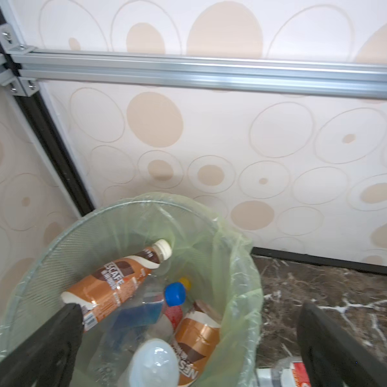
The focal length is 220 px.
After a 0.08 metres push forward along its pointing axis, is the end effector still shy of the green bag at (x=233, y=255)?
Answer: yes
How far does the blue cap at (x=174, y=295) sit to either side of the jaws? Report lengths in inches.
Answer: left: 0.8 inches
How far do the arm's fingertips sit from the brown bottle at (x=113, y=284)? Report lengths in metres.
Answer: 0.239 metres
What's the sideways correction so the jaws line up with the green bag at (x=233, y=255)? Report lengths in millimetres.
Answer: right: 52 millimetres
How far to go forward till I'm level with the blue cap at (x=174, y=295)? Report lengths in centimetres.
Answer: 17.3 centimetres
